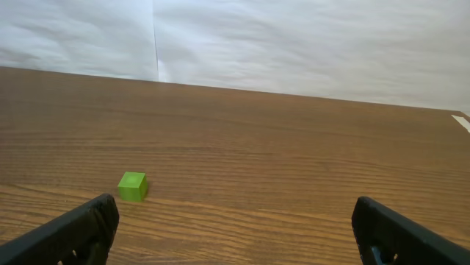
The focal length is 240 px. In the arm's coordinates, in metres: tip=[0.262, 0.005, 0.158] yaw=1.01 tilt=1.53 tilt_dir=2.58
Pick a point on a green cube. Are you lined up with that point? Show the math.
Green cube: pixel (132, 186)
Going straight down, the gripper lands: below the picture
Offset right in the picture ~ -0.118 m
Offset up in the picture ~ 0.149 m
Picture right, in the arm's axes = (cos(yaw), sin(yaw)) = (cos(1.01), sin(1.01)) = (0.532, 0.847)
Picture up, in the arm's axes = (-sin(yaw), cos(yaw)) = (-0.847, 0.532)
Move = offset right * picture right + offset up * picture up = -0.118 * (0.532, 0.847) + 0.149 * (-0.847, 0.532) = (-0.189, -0.021) m
New position = tip + move = (0.262, 0.005) + (-0.189, -0.021) = (0.073, -0.016) m
Length of the move = sqrt((-0.189)**2 + (-0.021)**2) = 0.190 m
Lined up (within 0.02 m)? 0.190 >= 0.02, so no
